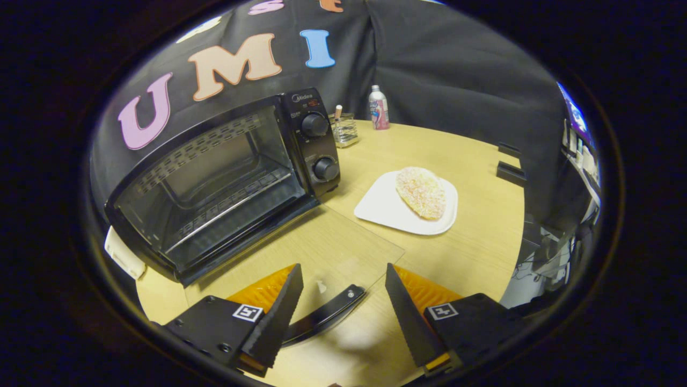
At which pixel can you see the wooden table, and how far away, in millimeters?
(483, 242), 158 millimeters

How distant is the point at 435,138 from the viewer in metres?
0.44

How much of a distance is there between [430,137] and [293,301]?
0.54 m

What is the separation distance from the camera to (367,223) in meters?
0.23

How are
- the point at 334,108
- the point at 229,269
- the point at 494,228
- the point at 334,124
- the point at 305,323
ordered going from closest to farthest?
the point at 305,323, the point at 494,228, the point at 229,269, the point at 334,124, the point at 334,108

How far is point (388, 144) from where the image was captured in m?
0.45

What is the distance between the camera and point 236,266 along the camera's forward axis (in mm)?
198

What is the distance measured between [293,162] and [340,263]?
6.23 inches

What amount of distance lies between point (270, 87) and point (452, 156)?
2.169ft

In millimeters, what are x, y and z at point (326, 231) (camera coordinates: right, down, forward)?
(-29, 48, 235)

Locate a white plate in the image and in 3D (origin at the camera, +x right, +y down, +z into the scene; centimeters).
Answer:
(386, 209), at (5.4, 1.5, 24.1)

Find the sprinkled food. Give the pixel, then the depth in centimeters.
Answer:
(422, 192), 21.9 centimeters

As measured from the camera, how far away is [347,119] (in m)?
0.43

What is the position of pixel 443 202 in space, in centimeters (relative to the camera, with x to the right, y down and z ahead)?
(12.7, 0.3, 20.8)

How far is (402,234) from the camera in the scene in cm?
20.5

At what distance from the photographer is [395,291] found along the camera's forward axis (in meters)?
0.11

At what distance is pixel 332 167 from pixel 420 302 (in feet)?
0.69

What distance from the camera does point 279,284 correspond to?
0.339 feet

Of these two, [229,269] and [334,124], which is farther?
[334,124]

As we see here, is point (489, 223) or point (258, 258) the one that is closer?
point (489, 223)
